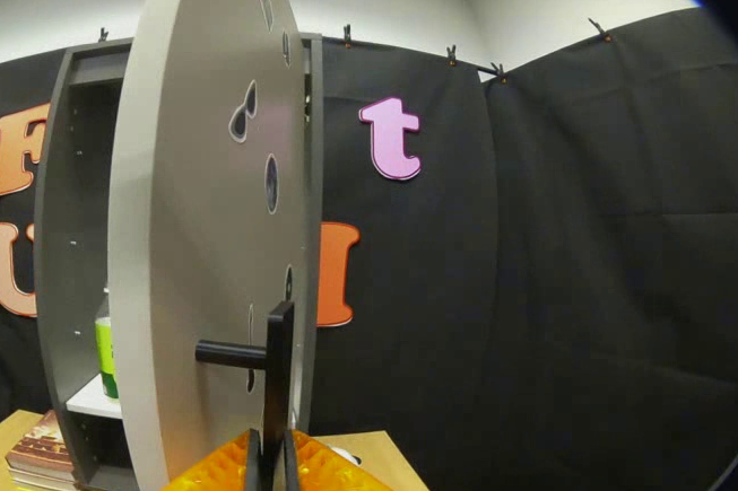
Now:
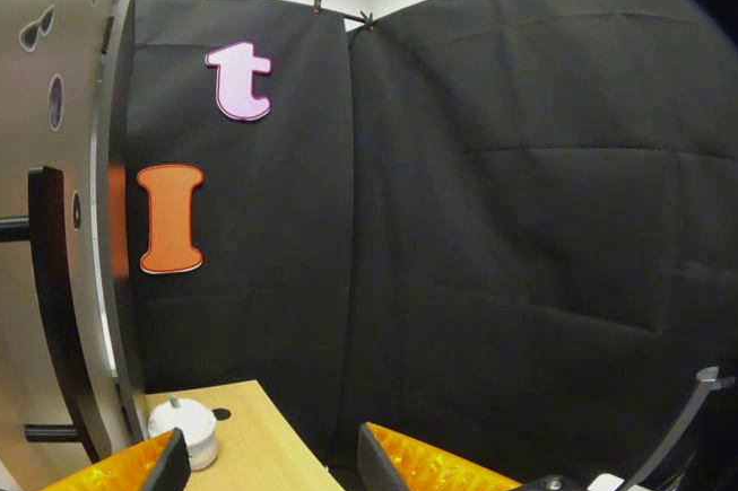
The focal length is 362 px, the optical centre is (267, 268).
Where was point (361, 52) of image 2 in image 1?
[497, 108]
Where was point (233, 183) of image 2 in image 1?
[386, 242]
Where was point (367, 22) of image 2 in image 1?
[499, 74]
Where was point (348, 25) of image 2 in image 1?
[482, 78]
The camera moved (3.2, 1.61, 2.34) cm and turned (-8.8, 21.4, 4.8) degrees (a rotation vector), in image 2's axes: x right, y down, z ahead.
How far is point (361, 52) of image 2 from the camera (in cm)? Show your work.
In image 1: (497, 108)
Lens distortion: too large to triangulate
Depth by eye ≈ 102.7 cm
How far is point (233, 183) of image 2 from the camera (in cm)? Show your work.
In image 1: (386, 242)
Lens distortion: too large to triangulate
Depth by eye ≈ 100.9 cm
